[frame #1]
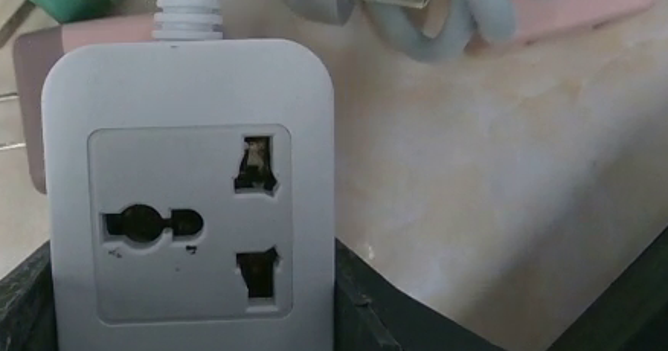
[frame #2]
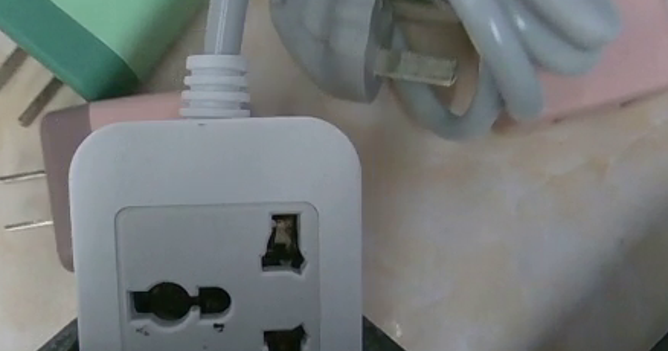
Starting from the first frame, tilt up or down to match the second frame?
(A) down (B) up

(B) up

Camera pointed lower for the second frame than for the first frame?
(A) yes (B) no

(B) no

